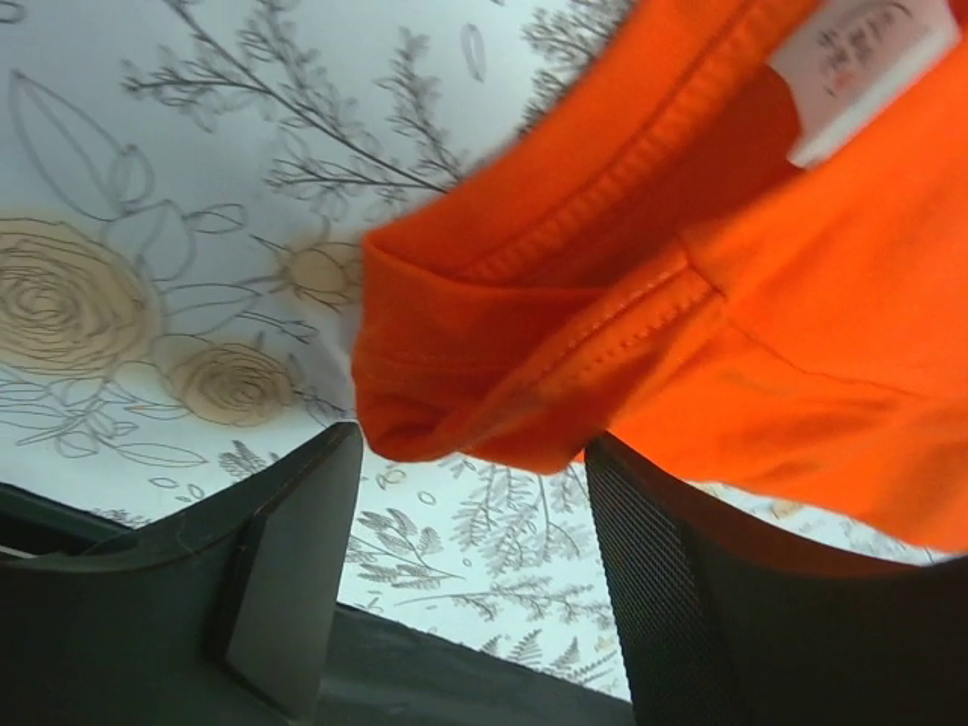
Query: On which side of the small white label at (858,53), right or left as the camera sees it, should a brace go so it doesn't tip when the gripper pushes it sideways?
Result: right
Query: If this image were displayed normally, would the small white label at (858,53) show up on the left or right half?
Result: right
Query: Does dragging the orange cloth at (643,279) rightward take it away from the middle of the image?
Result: yes
